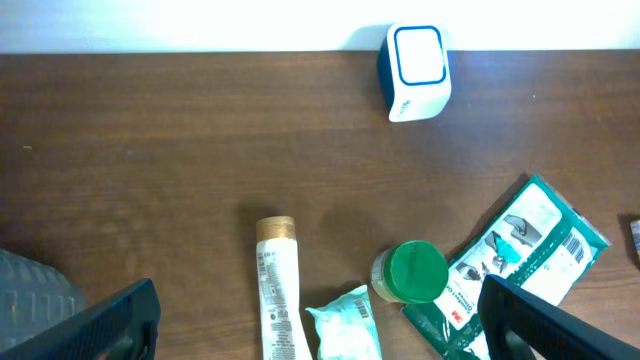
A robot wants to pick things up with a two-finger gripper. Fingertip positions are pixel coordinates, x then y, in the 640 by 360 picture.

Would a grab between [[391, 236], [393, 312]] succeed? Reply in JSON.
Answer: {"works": true}

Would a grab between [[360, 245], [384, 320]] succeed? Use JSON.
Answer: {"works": false, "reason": "slips"}

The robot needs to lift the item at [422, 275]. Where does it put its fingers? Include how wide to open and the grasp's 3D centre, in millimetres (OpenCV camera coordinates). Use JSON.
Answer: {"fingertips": [[398, 237], [420, 312]], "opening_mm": 86, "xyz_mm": [102, 108, 377]}

